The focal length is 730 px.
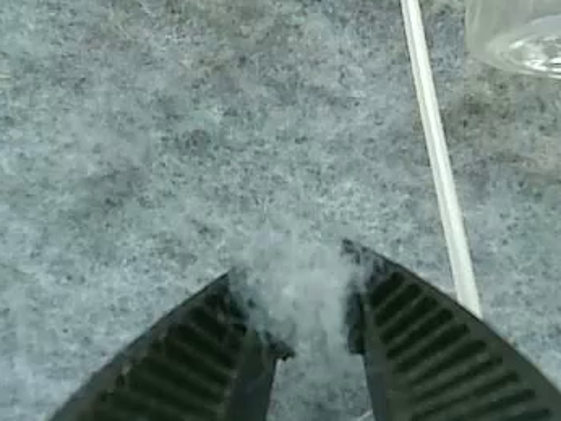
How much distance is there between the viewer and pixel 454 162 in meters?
0.136

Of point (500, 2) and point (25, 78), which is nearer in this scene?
point (500, 2)

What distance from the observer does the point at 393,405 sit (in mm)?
93

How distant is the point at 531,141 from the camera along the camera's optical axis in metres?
0.135

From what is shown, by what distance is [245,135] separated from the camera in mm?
140

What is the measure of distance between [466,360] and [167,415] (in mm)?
39

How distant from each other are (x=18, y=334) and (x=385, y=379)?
3.00 inches

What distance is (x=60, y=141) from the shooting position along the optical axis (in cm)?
14.2

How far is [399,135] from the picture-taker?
0.450ft

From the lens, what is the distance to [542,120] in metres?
0.135

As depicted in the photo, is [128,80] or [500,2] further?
[128,80]

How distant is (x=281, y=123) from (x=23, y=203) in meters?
0.051

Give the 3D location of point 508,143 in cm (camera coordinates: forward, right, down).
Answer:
(13.5, 4.3, -1.3)

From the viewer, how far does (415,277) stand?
119 millimetres

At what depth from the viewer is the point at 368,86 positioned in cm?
13.8

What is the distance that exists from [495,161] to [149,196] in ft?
0.216

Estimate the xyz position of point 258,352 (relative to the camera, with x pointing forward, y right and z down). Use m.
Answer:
(0.116, -0.003, 0.022)

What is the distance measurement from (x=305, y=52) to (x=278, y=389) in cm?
6.3

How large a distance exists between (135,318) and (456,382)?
68 millimetres

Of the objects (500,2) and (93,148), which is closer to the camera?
(500,2)

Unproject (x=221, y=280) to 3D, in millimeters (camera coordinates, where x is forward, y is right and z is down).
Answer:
(128, -10, 12)
